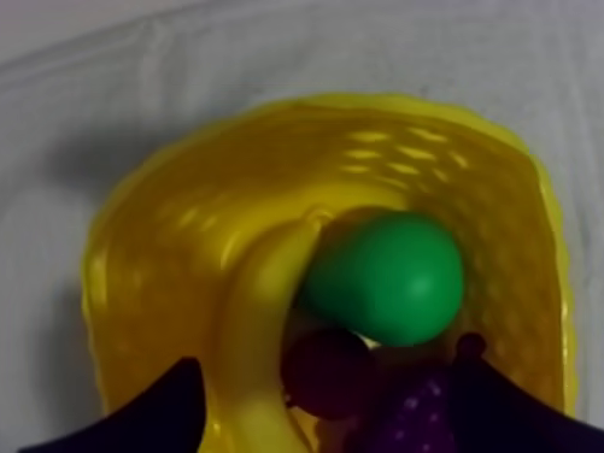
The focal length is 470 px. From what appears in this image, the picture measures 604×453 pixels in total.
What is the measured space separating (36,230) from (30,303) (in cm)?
5.7

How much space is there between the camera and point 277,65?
0.968ft

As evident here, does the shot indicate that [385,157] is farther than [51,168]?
No

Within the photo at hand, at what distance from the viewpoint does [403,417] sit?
0.233 meters

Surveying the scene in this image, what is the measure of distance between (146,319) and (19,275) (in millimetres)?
174

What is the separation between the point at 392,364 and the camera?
0.811 ft

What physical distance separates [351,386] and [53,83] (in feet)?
1.015

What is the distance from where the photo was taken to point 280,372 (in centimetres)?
25.6

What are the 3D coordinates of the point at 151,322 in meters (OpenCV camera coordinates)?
(-0.076, 0.048, 0.223)

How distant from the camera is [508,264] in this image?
203mm

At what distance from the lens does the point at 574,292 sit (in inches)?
10.82

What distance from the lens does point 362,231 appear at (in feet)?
0.794

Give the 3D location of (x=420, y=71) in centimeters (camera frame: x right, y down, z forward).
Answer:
(7.6, -10.1, 28.5)

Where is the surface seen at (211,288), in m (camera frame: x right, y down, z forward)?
(-0.051, 0.035, 0.258)

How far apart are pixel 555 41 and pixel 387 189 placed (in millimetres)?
182

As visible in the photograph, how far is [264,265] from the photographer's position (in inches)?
10.12

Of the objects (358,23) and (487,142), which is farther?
(358,23)

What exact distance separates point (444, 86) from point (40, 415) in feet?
1.283

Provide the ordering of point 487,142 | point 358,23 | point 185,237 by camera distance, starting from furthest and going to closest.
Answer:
point 358,23 → point 185,237 → point 487,142

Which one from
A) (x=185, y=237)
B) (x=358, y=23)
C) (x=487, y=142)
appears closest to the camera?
(x=487, y=142)

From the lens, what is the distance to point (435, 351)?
0.810 feet

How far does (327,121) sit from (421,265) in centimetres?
8.6

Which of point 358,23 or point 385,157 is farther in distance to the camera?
point 358,23
